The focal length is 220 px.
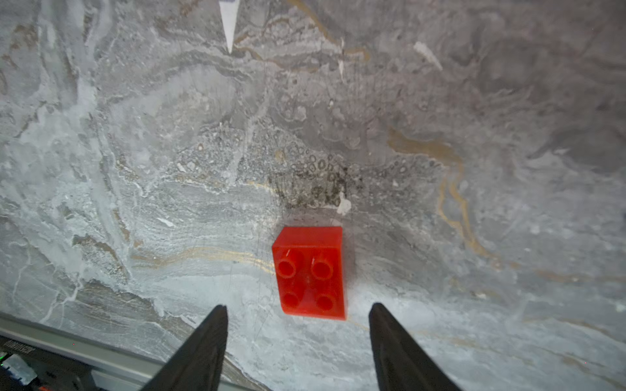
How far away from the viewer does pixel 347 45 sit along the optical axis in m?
0.09

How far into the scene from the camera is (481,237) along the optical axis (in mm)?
99

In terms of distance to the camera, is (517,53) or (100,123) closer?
(517,53)

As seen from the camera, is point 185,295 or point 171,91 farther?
point 185,295

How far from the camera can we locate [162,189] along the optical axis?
0.13m

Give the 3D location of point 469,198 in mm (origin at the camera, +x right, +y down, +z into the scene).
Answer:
(74, 2, 96)

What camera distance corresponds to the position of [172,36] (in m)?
0.11

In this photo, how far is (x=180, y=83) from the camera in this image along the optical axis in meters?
0.11

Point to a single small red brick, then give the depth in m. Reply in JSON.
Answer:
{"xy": [309, 274], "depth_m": 0.104}

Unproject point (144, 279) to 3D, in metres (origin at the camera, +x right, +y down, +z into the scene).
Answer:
(-0.115, 0.060, 0.161)

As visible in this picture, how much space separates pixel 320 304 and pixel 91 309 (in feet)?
0.69

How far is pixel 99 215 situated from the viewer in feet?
0.50

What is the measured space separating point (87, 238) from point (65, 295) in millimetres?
76

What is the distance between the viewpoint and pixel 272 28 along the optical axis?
96 millimetres

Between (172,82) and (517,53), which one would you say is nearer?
(517,53)

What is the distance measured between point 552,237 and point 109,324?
0.990ft

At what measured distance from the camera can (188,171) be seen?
0.13 meters

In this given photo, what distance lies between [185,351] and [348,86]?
0.359 ft
